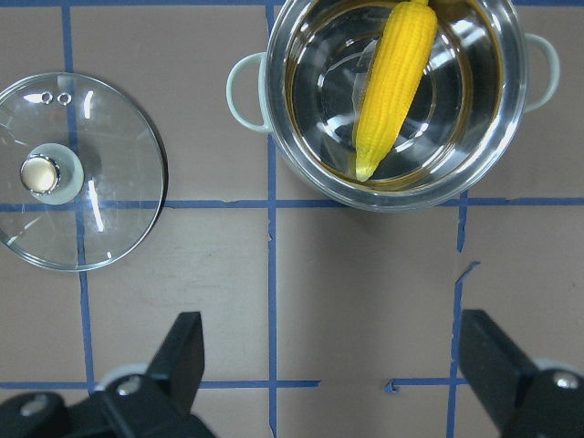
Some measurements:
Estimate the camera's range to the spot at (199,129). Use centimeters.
51.9 cm.
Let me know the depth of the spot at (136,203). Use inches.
20.9 in.
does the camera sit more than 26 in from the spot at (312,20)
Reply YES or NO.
NO.
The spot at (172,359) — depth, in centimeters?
11.2 cm.
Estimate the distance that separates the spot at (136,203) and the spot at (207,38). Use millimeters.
217 mm.
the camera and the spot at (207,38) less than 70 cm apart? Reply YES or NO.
YES.
